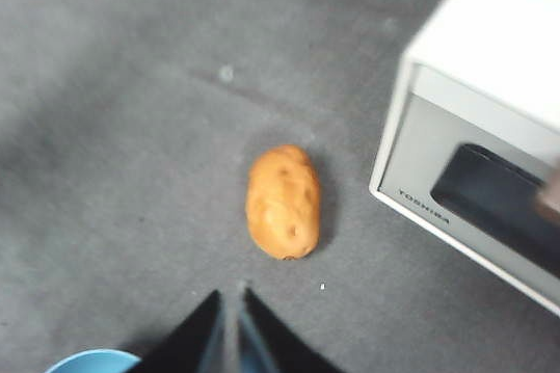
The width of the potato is 5.6 centimetres.
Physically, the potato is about 8.9 centimetres in length.
